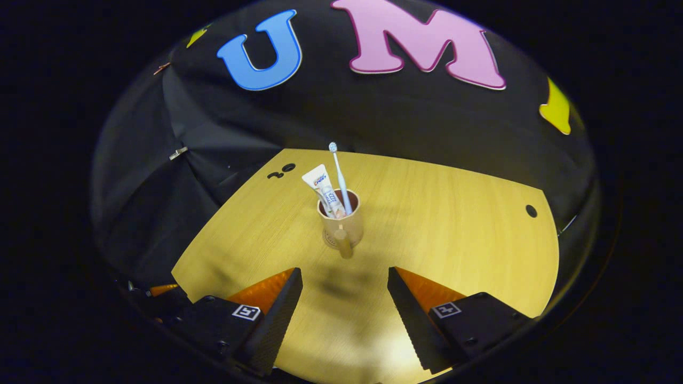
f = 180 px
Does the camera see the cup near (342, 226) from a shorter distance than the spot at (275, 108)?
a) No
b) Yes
b) Yes
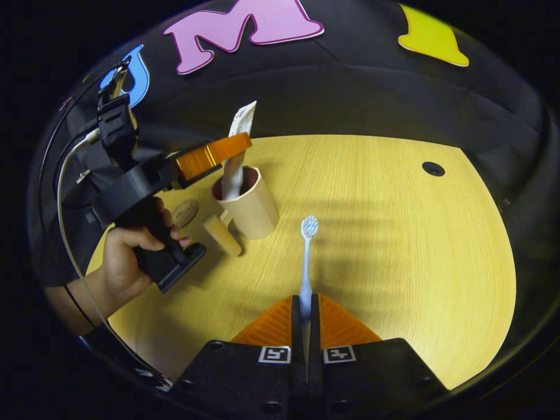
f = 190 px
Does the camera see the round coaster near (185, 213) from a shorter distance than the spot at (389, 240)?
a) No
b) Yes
a) No
